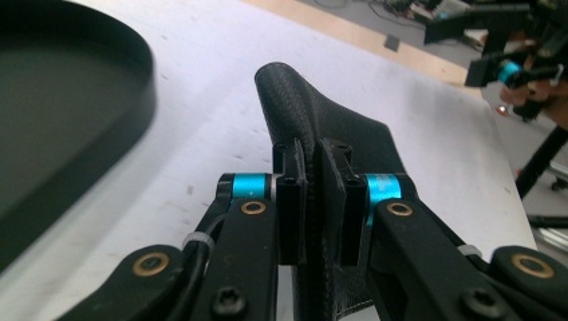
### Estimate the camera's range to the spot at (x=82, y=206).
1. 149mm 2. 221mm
1.

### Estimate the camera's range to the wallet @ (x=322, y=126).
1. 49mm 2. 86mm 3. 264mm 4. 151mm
4.

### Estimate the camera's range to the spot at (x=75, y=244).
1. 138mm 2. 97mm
1.

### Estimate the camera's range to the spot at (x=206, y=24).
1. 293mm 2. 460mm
1.

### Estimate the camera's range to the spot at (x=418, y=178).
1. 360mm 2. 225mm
2.

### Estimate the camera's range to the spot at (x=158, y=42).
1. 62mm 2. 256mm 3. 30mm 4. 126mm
2.

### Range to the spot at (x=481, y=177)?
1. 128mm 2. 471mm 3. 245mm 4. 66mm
3.

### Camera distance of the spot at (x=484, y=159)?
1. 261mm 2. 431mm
1.

